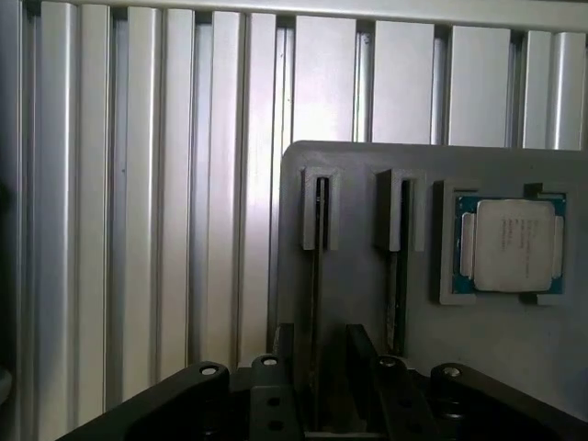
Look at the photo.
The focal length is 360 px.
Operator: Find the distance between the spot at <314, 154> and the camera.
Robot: 172 millimeters
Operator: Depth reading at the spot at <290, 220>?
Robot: 173 millimeters
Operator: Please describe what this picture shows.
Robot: The picture shows a gray fixture with narrow upright slots and a square computer processor held in a bracket, resting on a ridged metallic surface, with dark gripper fingers at the bottom edge.
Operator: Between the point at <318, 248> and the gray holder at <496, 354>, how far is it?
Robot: 110 millimeters
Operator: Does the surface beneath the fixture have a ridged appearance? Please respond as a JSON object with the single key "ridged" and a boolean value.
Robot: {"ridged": true}
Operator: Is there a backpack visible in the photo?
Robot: No, there is no backpack visible in the photo.
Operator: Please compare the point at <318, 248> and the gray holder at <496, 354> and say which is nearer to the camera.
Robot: the point at <318, 248>
